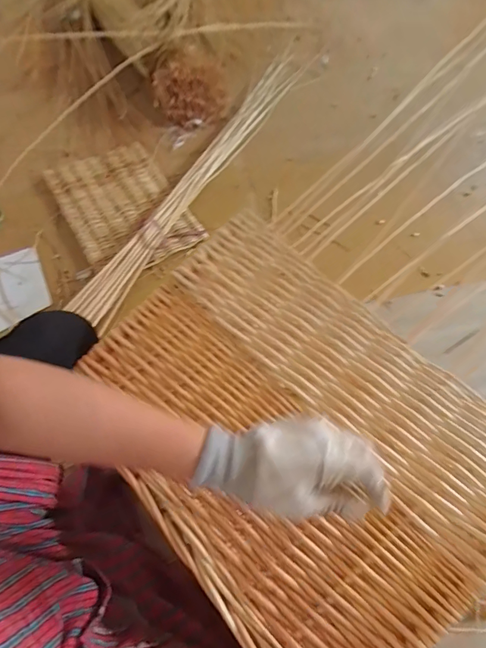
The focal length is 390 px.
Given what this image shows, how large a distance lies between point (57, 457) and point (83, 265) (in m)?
0.823

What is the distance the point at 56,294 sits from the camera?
1.060 metres

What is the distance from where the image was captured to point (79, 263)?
1084mm

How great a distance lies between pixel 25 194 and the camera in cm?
120.1

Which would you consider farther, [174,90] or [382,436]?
[174,90]

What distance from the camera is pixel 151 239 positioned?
1.094 meters

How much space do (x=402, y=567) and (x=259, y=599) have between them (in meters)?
0.159

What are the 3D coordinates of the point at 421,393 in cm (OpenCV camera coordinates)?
(21.1, 8.2, 46.7)

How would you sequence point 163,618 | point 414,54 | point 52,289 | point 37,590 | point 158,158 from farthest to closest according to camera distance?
point 414,54, point 158,158, point 52,289, point 163,618, point 37,590

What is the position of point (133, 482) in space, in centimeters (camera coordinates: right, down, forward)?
(-14.1, 20.3, 50.7)

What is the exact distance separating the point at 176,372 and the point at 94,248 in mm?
700

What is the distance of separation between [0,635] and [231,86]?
1.552 m

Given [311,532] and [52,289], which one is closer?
[311,532]

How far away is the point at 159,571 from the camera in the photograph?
695 mm

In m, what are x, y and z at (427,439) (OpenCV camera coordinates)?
(0.211, 0.131, 0.450)

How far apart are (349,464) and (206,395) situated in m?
0.223

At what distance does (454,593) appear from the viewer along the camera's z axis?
0.398 meters

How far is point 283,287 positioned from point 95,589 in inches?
17.44

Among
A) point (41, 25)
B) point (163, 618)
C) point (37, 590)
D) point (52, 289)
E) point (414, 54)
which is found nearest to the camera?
point (37, 590)

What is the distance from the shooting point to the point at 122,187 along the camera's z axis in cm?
123.2

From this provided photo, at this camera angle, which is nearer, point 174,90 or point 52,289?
point 52,289

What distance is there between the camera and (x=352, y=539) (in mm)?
436

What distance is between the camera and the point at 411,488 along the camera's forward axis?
44.0cm
